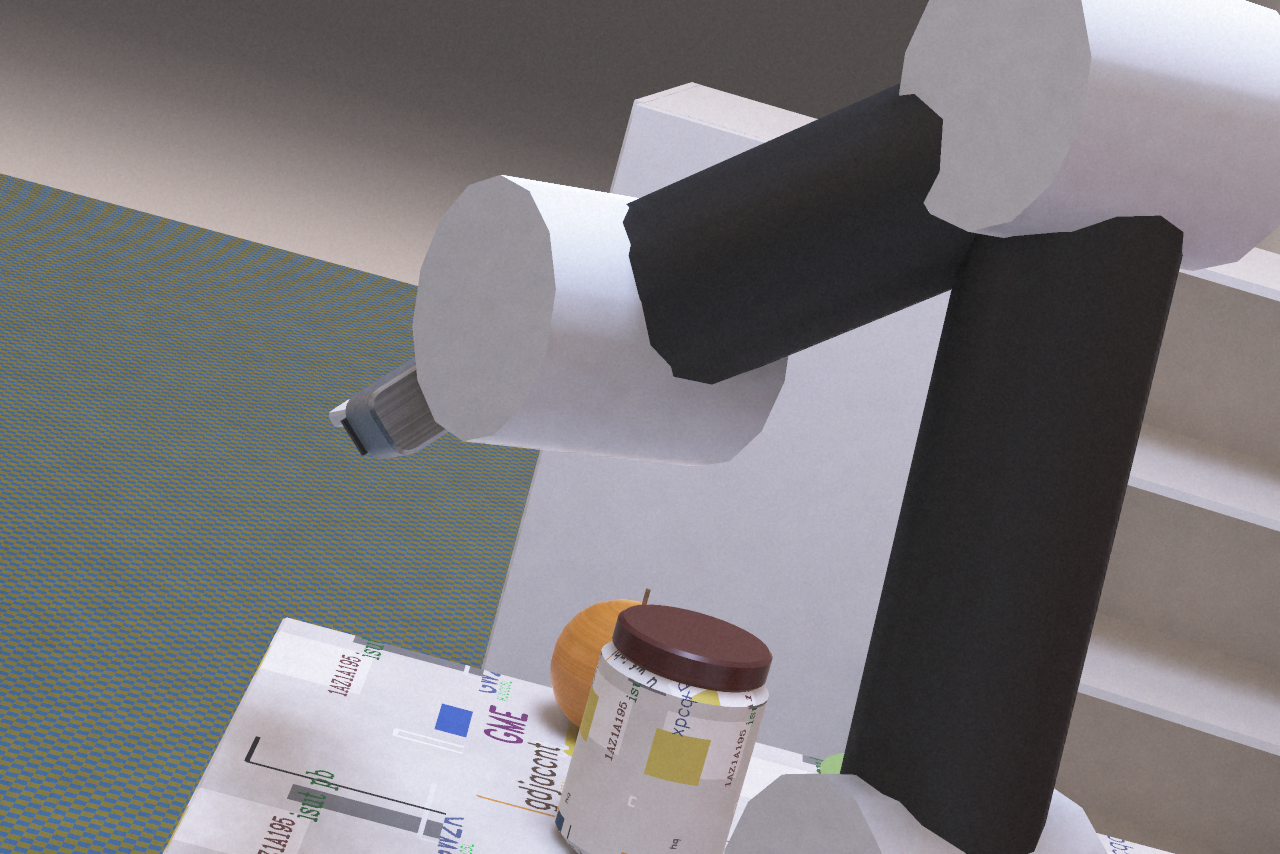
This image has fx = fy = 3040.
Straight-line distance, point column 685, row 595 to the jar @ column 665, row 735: 3.3 feet.
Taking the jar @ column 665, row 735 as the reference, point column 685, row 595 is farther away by 3.3 feet.
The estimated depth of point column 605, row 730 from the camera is 4.6 feet.
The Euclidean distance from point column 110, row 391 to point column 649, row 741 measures 10.5 feet.
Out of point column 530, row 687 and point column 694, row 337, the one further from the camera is point column 530, row 687.
